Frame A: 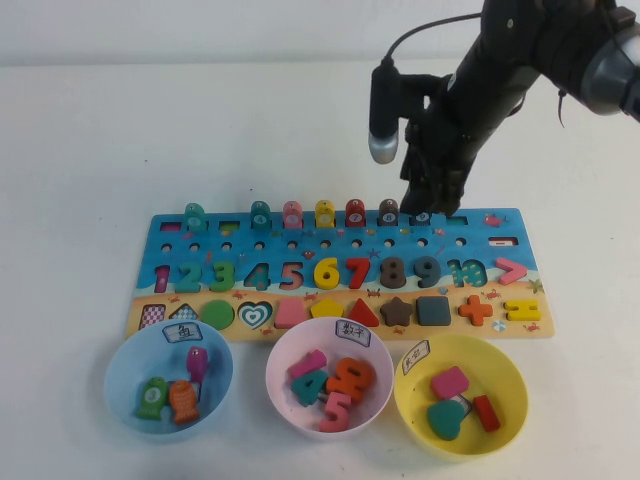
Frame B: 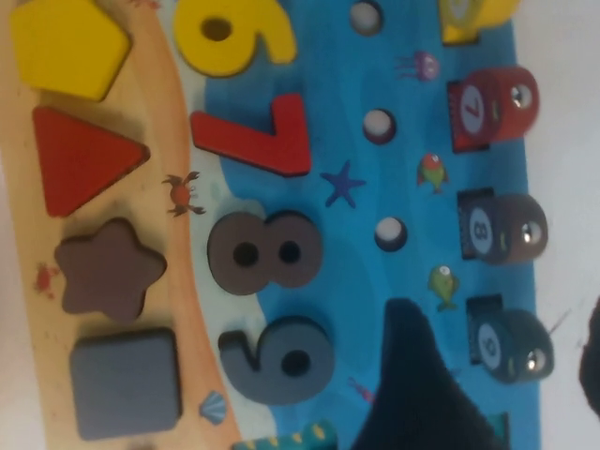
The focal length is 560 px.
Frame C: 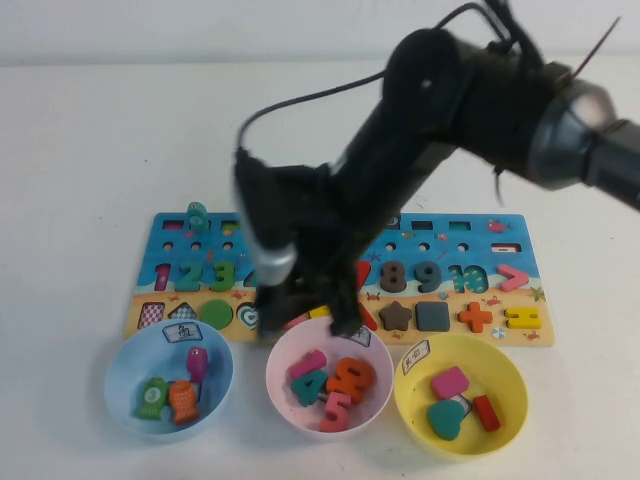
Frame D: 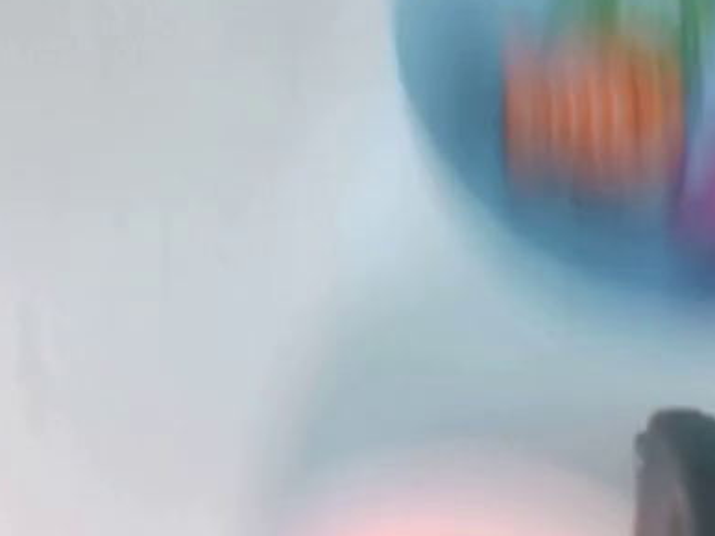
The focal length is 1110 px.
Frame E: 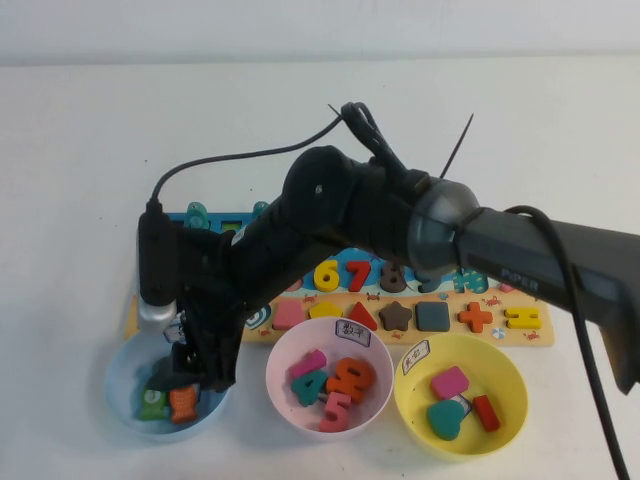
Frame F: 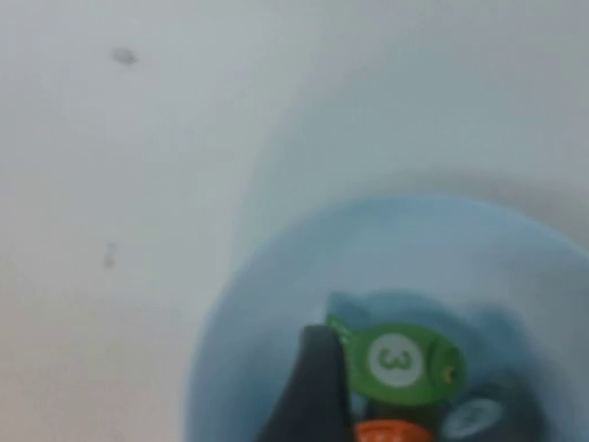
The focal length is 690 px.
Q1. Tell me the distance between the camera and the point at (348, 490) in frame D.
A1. 0.243 metres.

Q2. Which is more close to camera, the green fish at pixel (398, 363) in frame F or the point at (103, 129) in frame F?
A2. The green fish at pixel (398, 363) in frame F.

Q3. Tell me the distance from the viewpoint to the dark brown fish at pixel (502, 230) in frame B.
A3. 0.178 metres.

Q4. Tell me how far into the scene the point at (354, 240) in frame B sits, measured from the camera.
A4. 0.201 metres.

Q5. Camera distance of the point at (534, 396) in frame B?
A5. 0.222 metres.

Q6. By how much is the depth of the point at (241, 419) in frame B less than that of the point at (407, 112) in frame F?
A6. 0.058 metres.

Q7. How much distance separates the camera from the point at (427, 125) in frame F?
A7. 0.256 metres.

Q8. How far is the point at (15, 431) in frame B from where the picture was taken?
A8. 0.193 metres.

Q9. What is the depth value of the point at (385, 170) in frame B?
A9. 0.201 metres.

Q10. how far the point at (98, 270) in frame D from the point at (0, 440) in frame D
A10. 0.043 metres.

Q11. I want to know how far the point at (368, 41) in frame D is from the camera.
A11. 0.269 metres.

